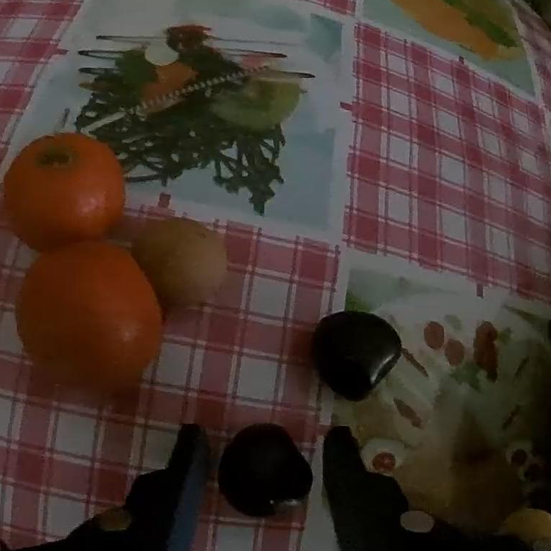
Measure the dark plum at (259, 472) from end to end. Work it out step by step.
Actual size ≈ 2.3 cm
Edge pixels: (235, 435), (282, 505)
Size in the image = √((282 - 235)² + (505 - 435)²) = 84 px
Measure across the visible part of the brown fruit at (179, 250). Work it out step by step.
Actual size ≈ 2.7 cm
Edge pixels: (160, 218), (210, 301)
Size in the image = √((210 - 160)² + (301 - 218)²) = 97 px
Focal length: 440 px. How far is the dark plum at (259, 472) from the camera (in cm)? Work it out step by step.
Depth = focal length × actual size / size in the image = 440 × 2.3 / 84 = 12.0 cm
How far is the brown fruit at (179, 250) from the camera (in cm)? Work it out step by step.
Depth = focal length × actual size / size in the image = 440 × 2.7 / 97 = 12.2 cm
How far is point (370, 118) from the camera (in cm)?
16.6
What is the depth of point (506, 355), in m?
0.161
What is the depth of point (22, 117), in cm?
13.4
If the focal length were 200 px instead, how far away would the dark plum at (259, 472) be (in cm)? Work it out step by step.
Depth = focal length × actual size / size in the image = 200 × 2.3 / 84 = 5.5 cm
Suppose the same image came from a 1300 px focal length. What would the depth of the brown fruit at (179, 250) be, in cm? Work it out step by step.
Depth = focal length × actual size / size in the image = 1300 × 2.7 / 97 = 36.2 cm
